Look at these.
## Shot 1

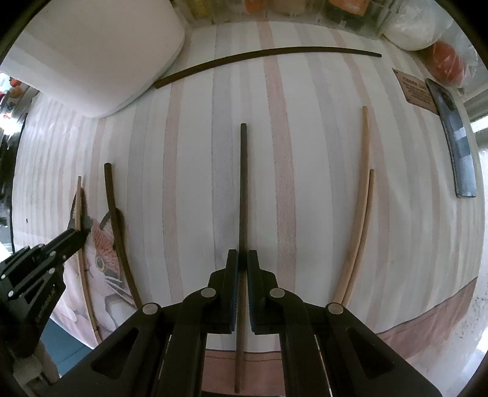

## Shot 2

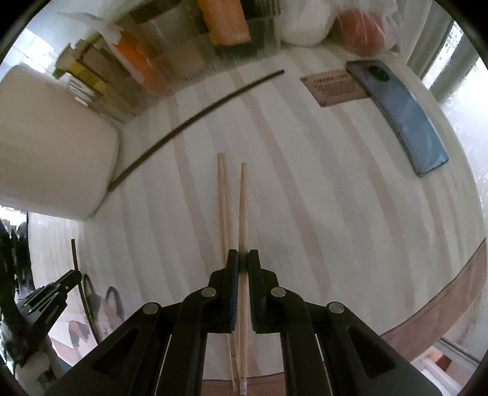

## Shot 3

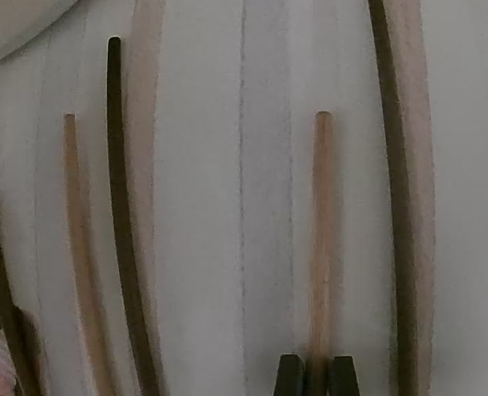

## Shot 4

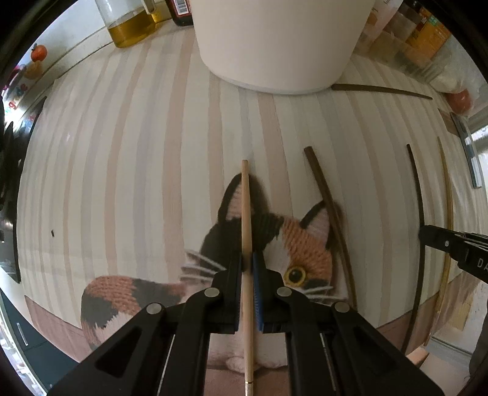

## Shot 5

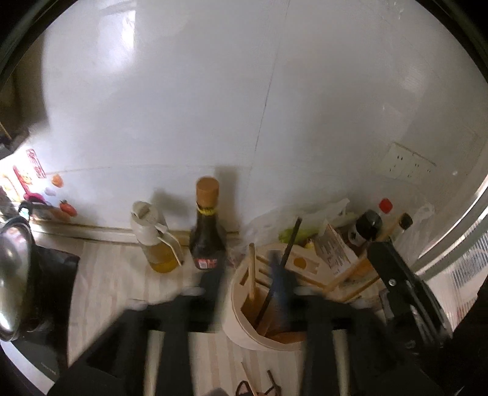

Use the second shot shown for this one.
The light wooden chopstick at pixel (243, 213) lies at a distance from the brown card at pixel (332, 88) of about 158 mm.
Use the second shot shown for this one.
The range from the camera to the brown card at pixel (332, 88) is 150 mm.
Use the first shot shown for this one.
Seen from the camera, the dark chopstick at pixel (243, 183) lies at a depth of 127 mm.
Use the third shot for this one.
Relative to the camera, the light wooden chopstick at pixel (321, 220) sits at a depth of 103 mm.
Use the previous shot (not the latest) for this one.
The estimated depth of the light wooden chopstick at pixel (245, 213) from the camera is 126 mm.
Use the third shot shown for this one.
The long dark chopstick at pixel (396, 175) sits 100 mm from the camera.
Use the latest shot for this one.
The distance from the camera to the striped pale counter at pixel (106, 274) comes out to 335 mm.
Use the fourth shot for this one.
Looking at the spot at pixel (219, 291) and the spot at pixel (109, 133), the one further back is the spot at pixel (109, 133).
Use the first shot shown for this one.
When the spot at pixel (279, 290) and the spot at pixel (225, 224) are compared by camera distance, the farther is the spot at pixel (225, 224).
